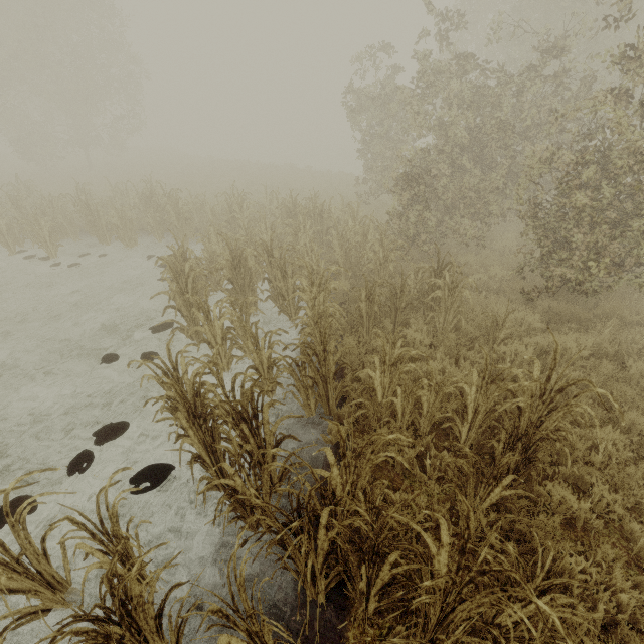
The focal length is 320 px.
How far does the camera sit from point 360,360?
19.2 ft

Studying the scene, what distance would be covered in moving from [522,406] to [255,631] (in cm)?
327

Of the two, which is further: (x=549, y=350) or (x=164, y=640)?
(x=549, y=350)

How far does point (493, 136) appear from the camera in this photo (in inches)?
316

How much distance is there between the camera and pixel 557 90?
8500 mm

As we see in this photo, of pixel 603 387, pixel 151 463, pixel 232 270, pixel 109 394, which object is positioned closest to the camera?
pixel 151 463

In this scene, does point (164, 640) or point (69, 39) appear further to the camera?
point (69, 39)

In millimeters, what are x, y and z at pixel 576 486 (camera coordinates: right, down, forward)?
(3264, 2114, 4137)

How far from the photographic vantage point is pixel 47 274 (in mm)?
10383

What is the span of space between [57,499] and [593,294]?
10577 millimetres

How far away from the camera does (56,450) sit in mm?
5043

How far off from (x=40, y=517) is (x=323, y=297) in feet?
16.9

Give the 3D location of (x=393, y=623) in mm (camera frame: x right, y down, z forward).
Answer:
(670, 2808, 3000)

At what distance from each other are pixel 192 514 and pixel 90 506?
57.3 inches

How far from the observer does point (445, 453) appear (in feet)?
14.0

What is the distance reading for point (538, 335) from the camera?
6.51m

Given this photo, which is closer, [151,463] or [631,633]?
[631,633]

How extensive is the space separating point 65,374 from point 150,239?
25.8 ft

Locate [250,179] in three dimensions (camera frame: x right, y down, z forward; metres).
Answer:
(-4.84, -9.58, 21.67)

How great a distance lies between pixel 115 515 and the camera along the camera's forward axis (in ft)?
9.84

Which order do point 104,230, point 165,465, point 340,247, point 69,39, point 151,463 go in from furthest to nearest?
1. point 69,39
2. point 104,230
3. point 340,247
4. point 151,463
5. point 165,465

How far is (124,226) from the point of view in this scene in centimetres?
1156

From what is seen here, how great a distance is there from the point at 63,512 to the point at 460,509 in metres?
4.97
